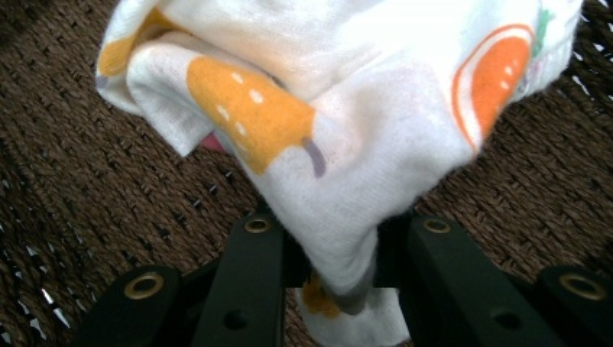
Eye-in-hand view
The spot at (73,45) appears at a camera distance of 17.9cm.
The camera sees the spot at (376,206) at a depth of 6.2cm.
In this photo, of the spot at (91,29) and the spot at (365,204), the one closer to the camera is the spot at (365,204).
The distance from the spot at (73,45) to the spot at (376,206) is 20.5cm.
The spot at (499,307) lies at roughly 5.2cm from the camera.
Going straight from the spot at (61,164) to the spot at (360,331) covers 18.5cm.
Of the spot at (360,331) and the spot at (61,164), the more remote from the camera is the spot at (61,164).
